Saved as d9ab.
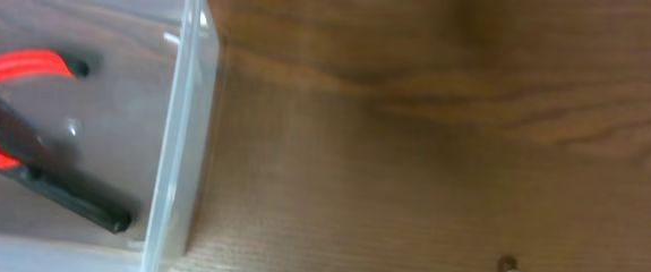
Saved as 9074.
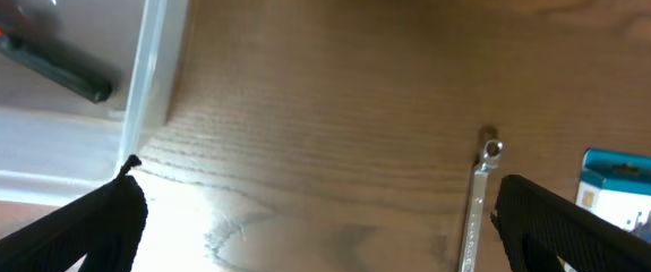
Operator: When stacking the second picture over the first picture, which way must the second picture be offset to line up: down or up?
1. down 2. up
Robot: 1.
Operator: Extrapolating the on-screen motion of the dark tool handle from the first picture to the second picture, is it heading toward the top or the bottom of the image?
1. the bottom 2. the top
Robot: 2.
